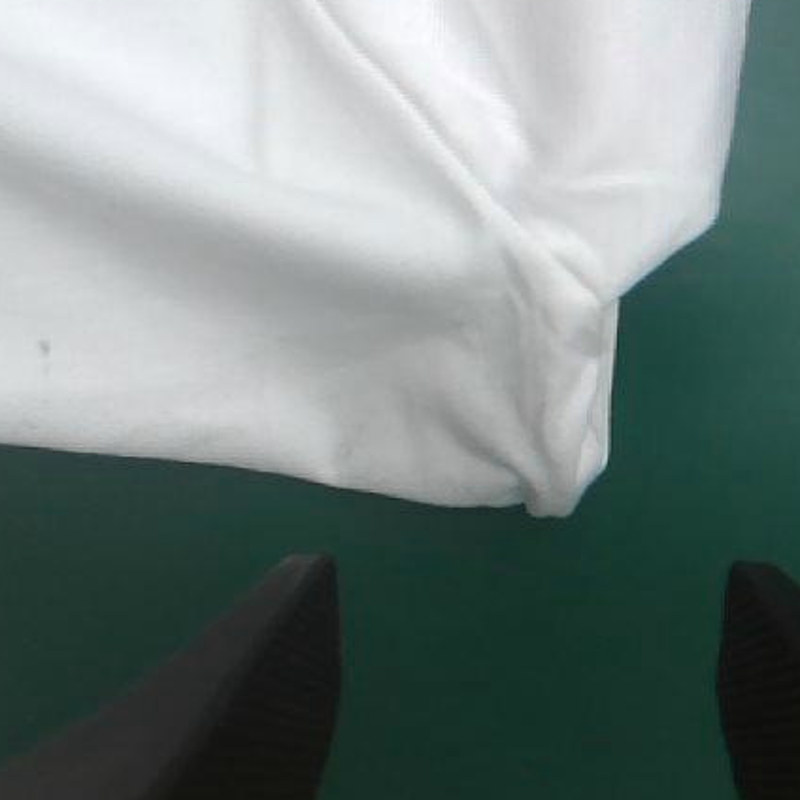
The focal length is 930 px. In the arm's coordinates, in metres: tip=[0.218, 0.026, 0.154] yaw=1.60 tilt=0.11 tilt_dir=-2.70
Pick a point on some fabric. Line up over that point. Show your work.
Fabric: pixel (308, 225)
Where the gripper would land: (542, 440)
Gap right in the picture ≈ -0.049 m
Gap up in the picture ≈ 0.043 m
Picture right, in the arm's axes = (cos(yaw), sin(yaw)) = (cos(1.60), sin(1.60)) = (-0.029, 1.000)
Picture up, in the arm's axes = (-sin(yaw), cos(yaw)) = (-1.000, -0.029)
Move = gap right · picture right + gap up · picture up = -0.049 · (-0.029, 1.000) + 0.043 · (-1.000, -0.029) = (-0.042, -0.050) m
Goal = tip + move = (0.218, 0.026) + (-0.042, -0.050) = (0.176, -0.024) m
Distance to move = √((-0.042)² + (-0.050)²) = 0.065 m
Already lined up (within 0.02 m)? 0.065 ≥ 0.02, so no
